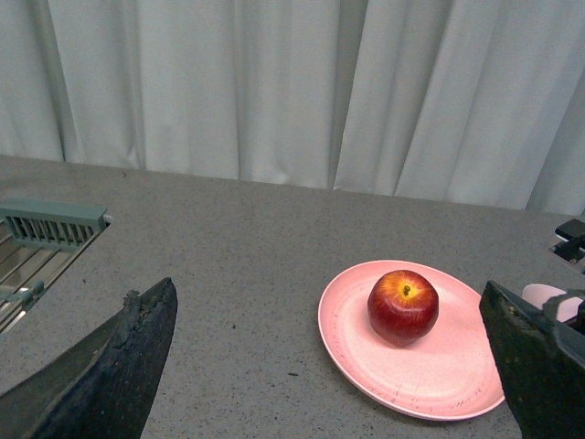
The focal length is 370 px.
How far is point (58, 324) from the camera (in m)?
0.44
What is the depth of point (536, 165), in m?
0.69
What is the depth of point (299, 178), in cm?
76.1
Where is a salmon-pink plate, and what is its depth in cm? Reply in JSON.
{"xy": [441, 379], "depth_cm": 39.5}
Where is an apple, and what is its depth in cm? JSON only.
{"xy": [403, 301], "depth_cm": 39.7}
